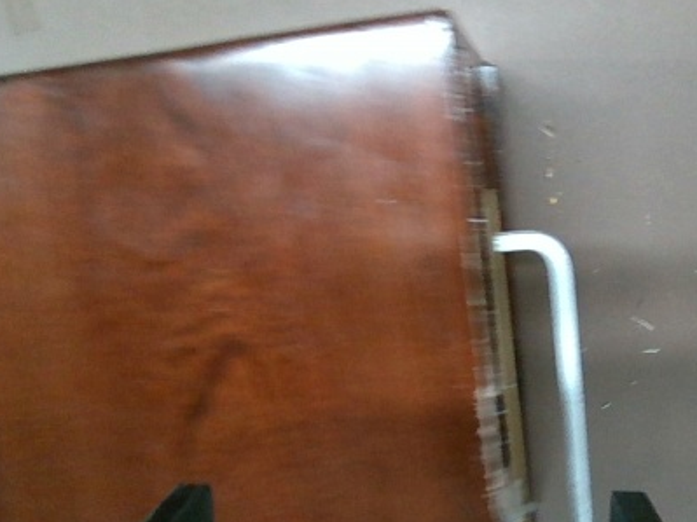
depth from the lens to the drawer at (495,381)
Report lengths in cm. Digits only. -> 26.2
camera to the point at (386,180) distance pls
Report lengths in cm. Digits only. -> 25.2
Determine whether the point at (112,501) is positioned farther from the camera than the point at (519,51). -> No.
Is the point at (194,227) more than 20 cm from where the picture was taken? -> Yes.
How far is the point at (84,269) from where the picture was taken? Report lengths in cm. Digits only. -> 29.0
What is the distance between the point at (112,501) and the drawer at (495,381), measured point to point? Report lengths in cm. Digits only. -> 18.0
